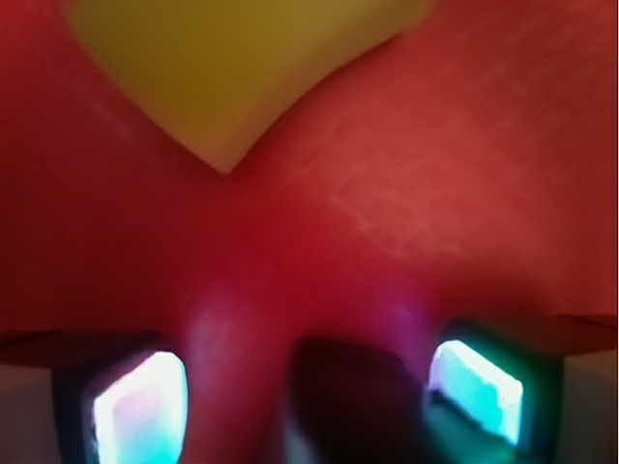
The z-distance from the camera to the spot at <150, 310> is 8.4 centimetres.
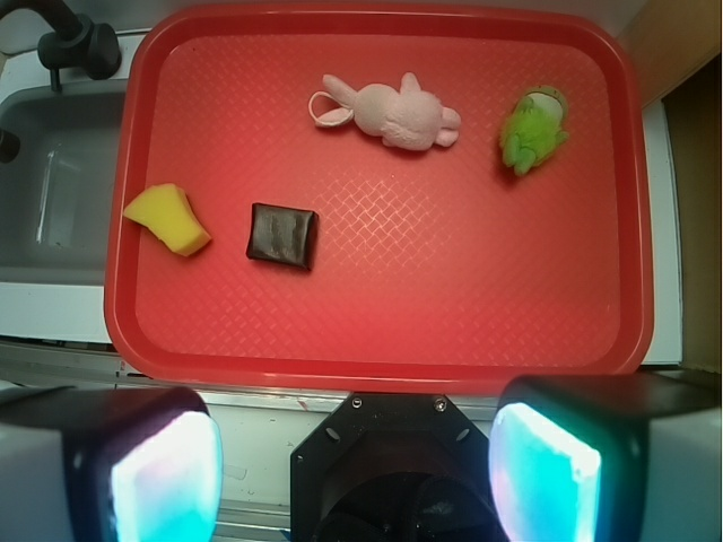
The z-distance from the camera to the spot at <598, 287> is 28.2 centimetres.
